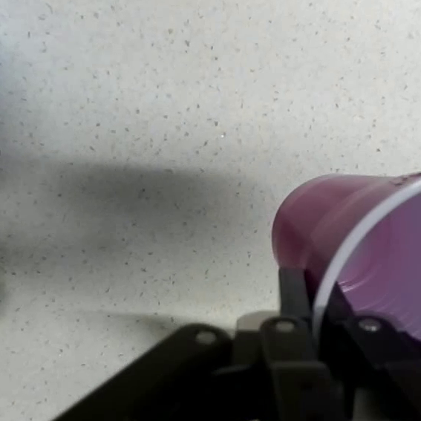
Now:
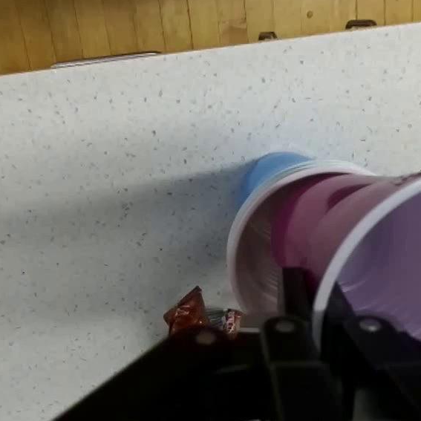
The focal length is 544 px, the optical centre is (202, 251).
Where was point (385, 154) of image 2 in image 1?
[81, 13]
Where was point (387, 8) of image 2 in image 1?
out of view
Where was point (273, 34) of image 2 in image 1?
out of view
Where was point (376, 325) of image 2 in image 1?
on the gripper
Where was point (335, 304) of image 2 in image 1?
on the gripper
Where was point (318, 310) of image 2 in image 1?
on the gripper
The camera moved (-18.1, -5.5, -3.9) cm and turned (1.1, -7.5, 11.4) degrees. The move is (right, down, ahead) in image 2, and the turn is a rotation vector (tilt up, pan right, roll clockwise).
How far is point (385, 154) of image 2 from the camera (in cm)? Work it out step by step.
Same point in image 1: (81, 13)
Lens distortion: small
Corrected for the turn = (81, 13) rotated by (-1.1, 7.5, -11.4) degrees = (112, 52)
Disparity in x = 112 - 385 = -273 px
Pixels from centre = 112 - 202 = -90 px
Depth = (focal length · move right - pixels from centre · move ahead) / disparity = (544 · (-18.1) - (-90) · (-3.9)) / (-273) = (-9846.4 - 351) / (-273) = -10197.4 / (-273) = 37.4 cm
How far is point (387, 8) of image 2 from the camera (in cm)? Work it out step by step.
Same point in image 1: out of view, so can't triangulate
Depth ≈ 111.7 cm
